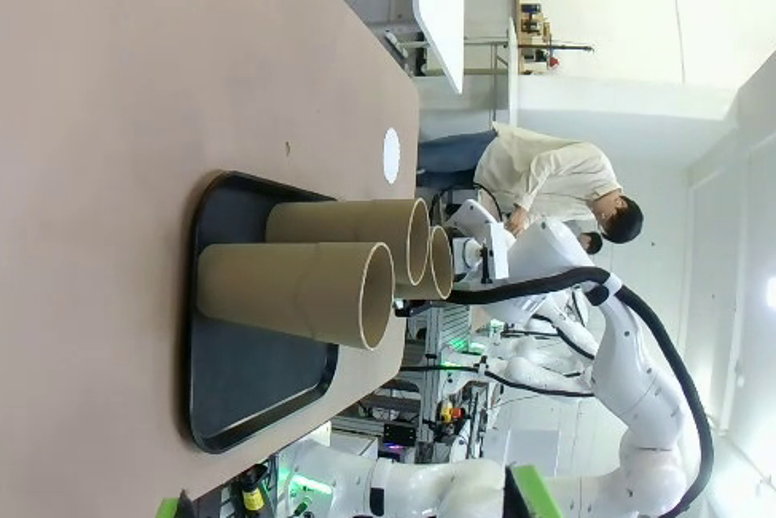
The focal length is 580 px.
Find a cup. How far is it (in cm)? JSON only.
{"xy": [329, 292], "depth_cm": 42.6}
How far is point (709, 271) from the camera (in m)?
3.84
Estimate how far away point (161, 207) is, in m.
0.44
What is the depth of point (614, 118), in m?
3.65
